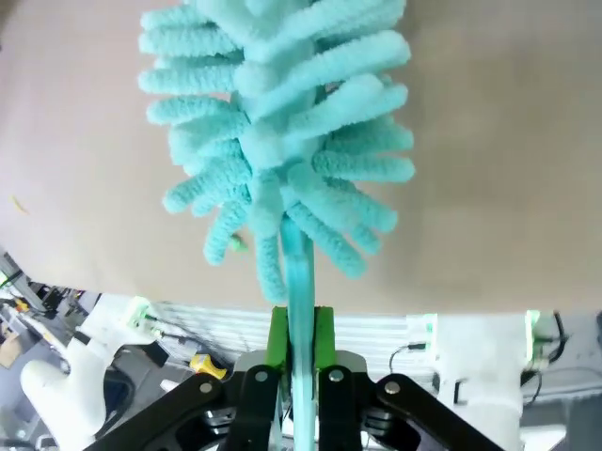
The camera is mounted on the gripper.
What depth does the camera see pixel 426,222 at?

228 millimetres

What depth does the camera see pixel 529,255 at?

216 millimetres

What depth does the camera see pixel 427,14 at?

140 millimetres

